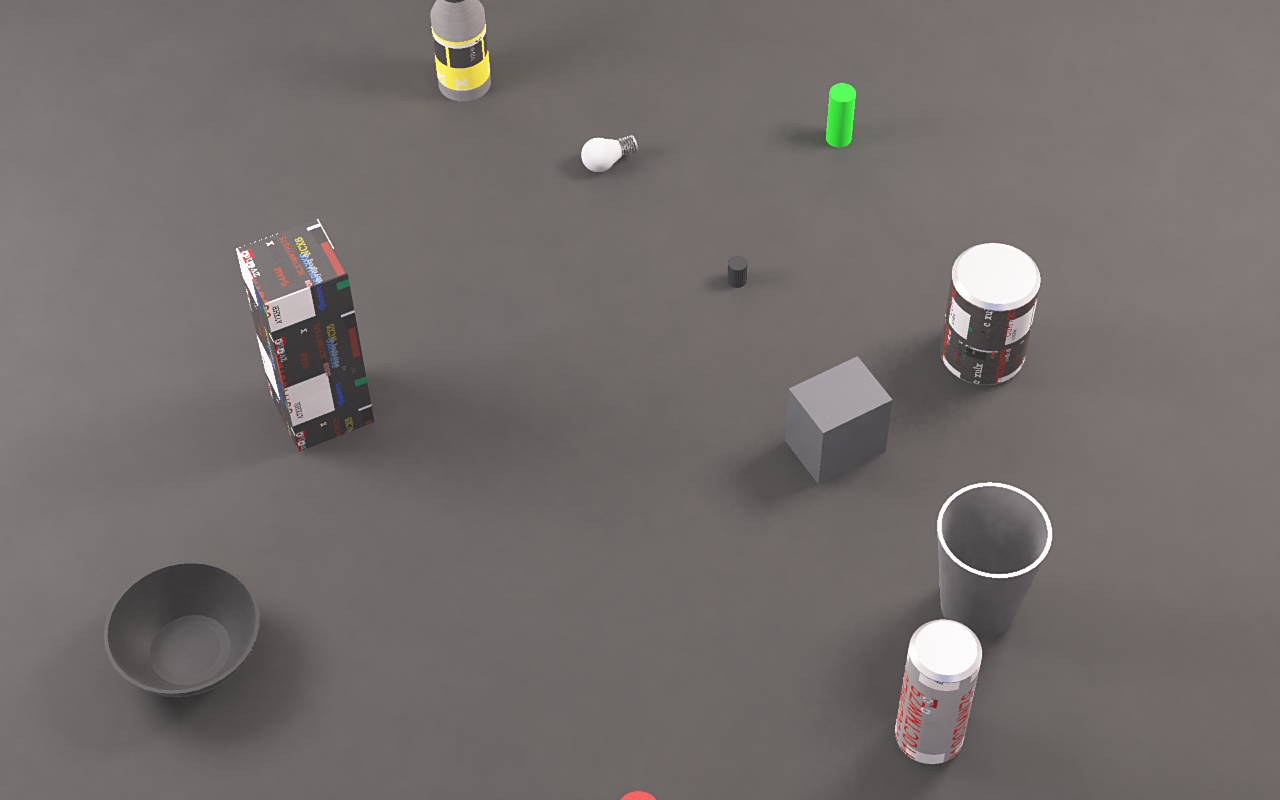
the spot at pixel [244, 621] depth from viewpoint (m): 1.77
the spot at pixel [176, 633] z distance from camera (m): 1.78
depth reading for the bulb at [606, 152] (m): 2.06
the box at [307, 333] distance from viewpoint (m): 1.78
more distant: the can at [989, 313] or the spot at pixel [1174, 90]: spot at pixel [1174, 90]
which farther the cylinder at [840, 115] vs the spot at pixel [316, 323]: cylinder at [840, 115]
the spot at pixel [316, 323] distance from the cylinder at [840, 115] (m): 0.57
